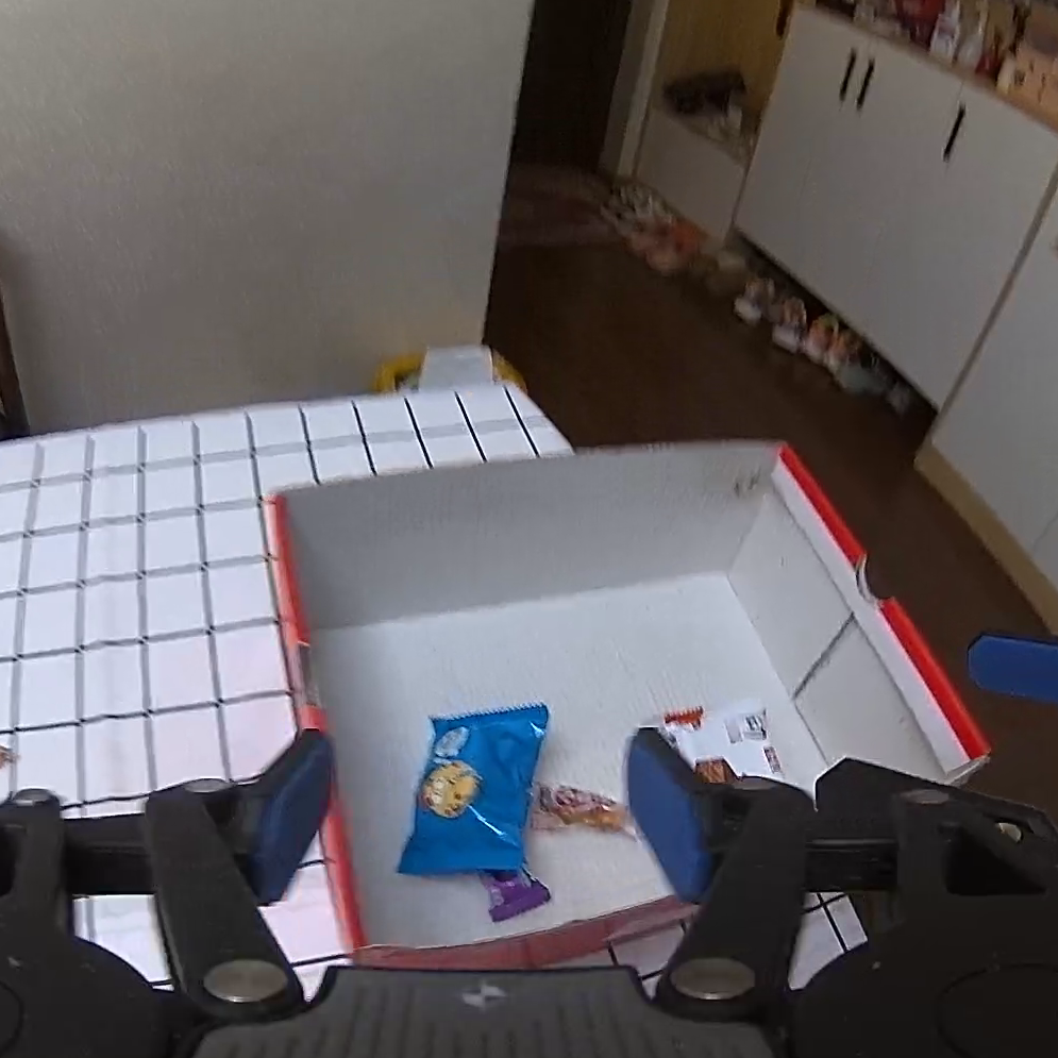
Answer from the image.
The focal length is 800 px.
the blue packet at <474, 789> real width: 49 mm.
